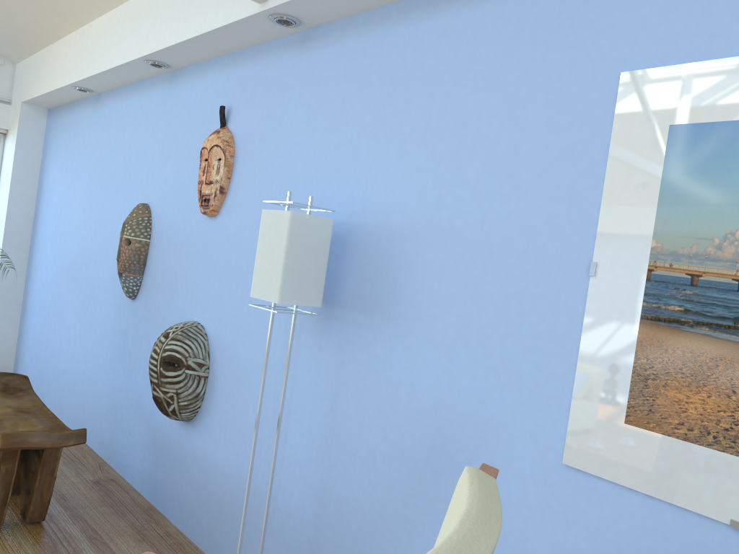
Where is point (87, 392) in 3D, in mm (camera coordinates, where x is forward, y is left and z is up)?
(3939, 1735, -713)

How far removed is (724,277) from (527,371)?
0.52m

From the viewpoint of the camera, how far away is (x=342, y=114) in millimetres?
2302

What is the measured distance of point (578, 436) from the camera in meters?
1.50

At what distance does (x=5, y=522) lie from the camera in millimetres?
2742

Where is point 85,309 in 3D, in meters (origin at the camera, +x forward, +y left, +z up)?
(4.11, 1.82, -0.21)

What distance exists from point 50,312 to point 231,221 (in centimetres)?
256

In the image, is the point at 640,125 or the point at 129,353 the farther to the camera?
the point at 129,353

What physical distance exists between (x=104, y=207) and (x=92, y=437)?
1411mm

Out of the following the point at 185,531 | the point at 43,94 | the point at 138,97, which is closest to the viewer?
the point at 185,531

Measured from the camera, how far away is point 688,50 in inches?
55.3

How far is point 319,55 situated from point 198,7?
75 centimetres

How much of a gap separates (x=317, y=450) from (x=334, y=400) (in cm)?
19

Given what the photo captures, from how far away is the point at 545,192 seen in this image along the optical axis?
164 centimetres

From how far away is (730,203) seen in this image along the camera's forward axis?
4.28ft

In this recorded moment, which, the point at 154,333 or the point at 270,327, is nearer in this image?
the point at 270,327

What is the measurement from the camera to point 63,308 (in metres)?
4.45

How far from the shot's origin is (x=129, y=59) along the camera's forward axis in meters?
3.38

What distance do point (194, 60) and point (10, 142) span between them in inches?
114

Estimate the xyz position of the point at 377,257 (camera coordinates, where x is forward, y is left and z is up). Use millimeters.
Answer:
(2093, -25, 63)

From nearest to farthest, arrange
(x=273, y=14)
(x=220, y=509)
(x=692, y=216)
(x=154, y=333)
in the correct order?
(x=692, y=216)
(x=273, y=14)
(x=220, y=509)
(x=154, y=333)

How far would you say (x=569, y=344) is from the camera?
5.09 feet

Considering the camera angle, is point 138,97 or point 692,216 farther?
point 138,97
